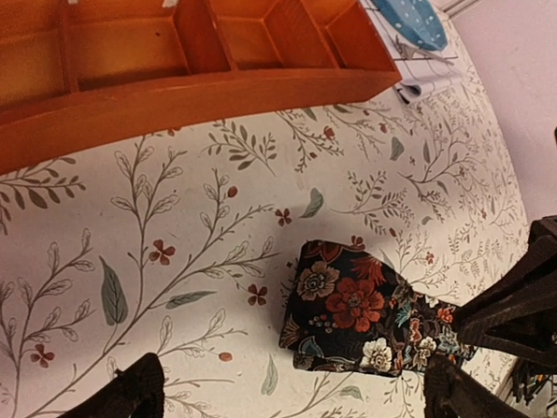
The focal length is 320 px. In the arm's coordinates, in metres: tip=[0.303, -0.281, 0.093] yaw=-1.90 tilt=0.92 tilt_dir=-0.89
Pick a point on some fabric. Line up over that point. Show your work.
Fabric: pixel (355, 316)
Spot straight below the gripper: (204, 344)
Error right in the image ≈ 0.060 m
Error up in the image ≈ 0.017 m
Image right, in the arm's axes = (cos(yaw), sin(yaw)) = (cos(-1.90), sin(-1.90)) = (-0.323, -0.946)
Image up, in the arm's axes = (-sin(yaw), cos(yaw)) = (0.946, -0.323)
Move = error right × image right + error up × image up = 0.060 × (-0.323, -0.946) + 0.017 × (0.946, -0.323) = (-0.003, -0.062) m
Goal = tip + move = (0.303, -0.281) + (-0.003, -0.062) = (0.300, -0.343) m
Distance to move = √((-0.003)² + (-0.062)²) = 0.062 m
Lined up to begin with (within 0.02 m)? 0.062 ≥ 0.02, so no
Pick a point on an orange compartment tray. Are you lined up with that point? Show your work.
Orange compartment tray: pixel (104, 68)
Spot straight below the gripper: (204, 344)
Error right in the image ≈ -0.084 m
Error up in the image ≈ 0.153 m
Image right, in the arm's axes = (cos(yaw), sin(yaw)) = (cos(-1.90), sin(-1.90)) = (-0.323, -0.946)
Image up, in the arm's axes = (-sin(yaw), cos(yaw)) = (0.946, -0.323)
Move = error right × image right + error up × image up = -0.084 × (-0.323, -0.946) + 0.153 × (0.946, -0.323) = (0.172, 0.030) m
Goal = tip + move = (0.303, -0.281) + (0.172, 0.030) = (0.475, -0.251) m
Distance to move = √(0.172² + 0.030²) = 0.175 m
Lined up (within 0.02 m)? 0.175 ≥ 0.02, so no
